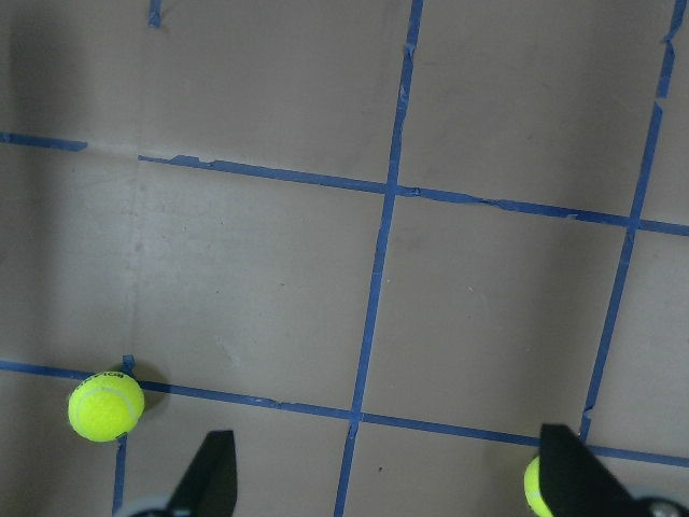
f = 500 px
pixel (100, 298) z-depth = 20.3 inches
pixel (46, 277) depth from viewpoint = 20.2 inches
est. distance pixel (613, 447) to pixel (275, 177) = 17.7 inches
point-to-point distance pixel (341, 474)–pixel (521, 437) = 7.7 inches
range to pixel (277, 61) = 18.5 inches
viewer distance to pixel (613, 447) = 20.6 inches
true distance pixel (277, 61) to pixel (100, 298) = 11.8 inches
